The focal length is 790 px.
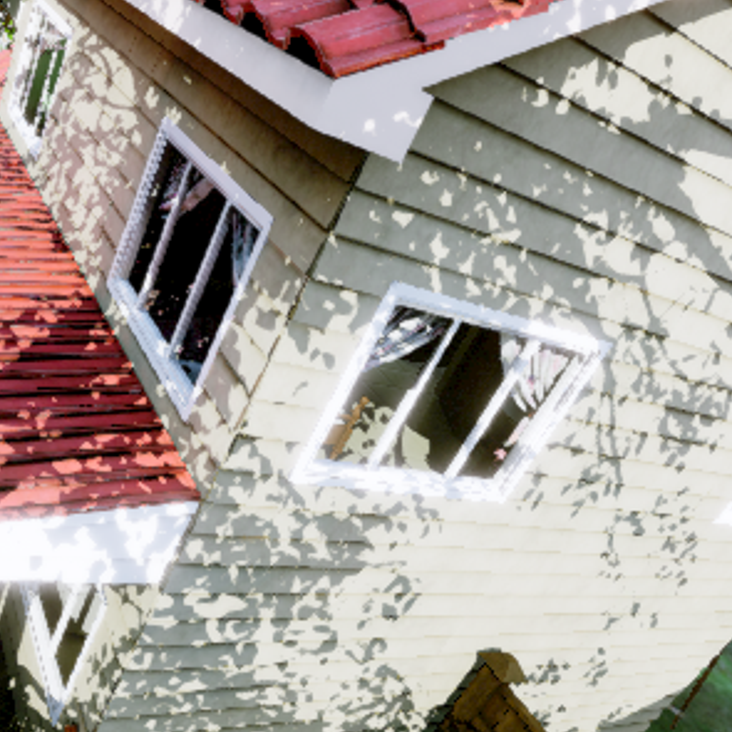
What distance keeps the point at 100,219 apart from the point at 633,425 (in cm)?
461

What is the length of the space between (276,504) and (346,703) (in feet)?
9.06

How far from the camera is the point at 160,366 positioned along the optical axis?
17.4 ft

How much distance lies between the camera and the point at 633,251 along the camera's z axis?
5.33m

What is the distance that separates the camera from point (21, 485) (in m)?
4.19

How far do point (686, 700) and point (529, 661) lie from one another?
18.9ft

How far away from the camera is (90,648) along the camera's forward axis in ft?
18.1

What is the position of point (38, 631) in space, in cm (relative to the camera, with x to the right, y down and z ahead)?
(-289, 235, 647)

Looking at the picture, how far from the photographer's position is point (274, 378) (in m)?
4.39

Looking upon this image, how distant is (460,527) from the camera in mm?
6082

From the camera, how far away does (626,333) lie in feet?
18.9

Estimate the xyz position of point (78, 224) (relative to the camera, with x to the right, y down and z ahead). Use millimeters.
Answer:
(-2641, -1270, 7053)

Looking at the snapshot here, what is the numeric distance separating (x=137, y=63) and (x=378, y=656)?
525 centimetres

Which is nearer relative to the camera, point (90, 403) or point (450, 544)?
point (90, 403)

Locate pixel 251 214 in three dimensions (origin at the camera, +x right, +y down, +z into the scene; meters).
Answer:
(-0.69, -0.87, 4.70)

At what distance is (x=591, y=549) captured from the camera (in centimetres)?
723

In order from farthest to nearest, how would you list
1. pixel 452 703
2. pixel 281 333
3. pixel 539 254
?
1. pixel 452 703
2. pixel 539 254
3. pixel 281 333

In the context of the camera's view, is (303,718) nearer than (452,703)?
Yes

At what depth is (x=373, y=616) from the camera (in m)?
6.16

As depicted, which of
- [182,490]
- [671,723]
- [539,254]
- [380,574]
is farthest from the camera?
[671,723]

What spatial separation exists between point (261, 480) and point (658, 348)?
306 cm

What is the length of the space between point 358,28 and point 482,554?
4.27 metres
